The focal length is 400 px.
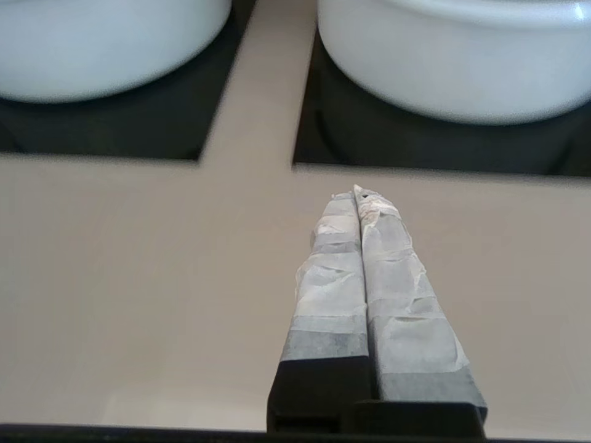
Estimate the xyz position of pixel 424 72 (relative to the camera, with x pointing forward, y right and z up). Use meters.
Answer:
(0.316, 0.106, 0.123)

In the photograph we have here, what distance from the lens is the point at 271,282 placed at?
0.293 meters

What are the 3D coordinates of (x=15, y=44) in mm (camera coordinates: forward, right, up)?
(356, -240, 153)

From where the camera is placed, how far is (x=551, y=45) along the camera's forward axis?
0.277 metres

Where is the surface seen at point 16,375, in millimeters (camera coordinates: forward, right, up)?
(279, -189, -105)

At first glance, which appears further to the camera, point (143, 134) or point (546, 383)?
point (143, 134)

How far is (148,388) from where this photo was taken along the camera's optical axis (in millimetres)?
265

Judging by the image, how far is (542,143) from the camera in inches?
12.84

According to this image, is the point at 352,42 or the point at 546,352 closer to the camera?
the point at 546,352

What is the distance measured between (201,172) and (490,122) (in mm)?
261

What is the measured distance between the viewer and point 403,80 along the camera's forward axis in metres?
0.333

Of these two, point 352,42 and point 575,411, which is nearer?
point 575,411

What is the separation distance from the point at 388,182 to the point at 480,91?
106 mm

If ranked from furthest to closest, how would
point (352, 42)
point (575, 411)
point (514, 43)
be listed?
point (352, 42) → point (514, 43) → point (575, 411)

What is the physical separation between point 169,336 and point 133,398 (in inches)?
1.70

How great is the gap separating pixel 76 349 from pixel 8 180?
0.179 metres

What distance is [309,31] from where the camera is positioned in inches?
17.14

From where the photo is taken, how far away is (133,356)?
277mm

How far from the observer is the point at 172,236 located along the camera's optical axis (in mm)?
323

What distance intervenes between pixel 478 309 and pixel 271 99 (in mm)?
265

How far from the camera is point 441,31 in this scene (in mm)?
285

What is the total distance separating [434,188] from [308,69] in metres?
0.187

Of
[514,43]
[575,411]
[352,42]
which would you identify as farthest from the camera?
[352,42]
